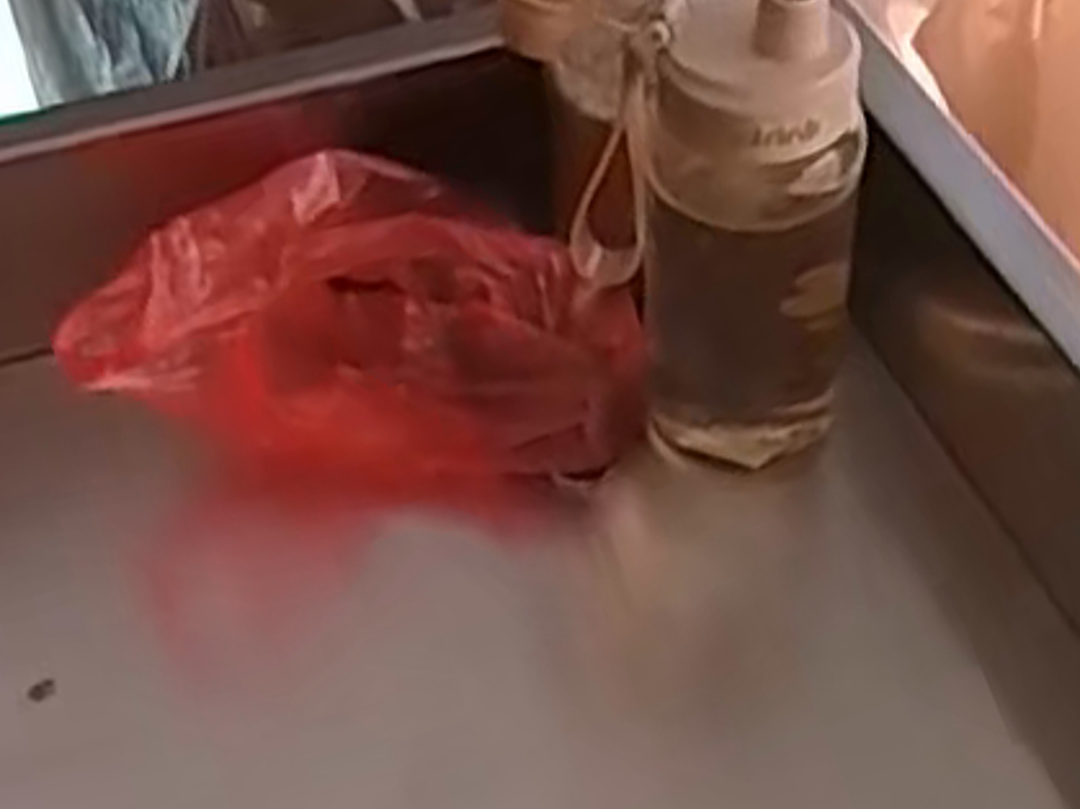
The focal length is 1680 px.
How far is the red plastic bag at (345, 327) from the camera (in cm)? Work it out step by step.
Endpoints: (148, 234), (605, 468)
Physical size ≈ 20.5 cm
Size in pixels = √((605 - 148)² + (468 - 234)²) = 513 px
Distance from the camera = focal length × physical size / size in pixels = 1680 × 20.5 / 513 = 67.1 cm
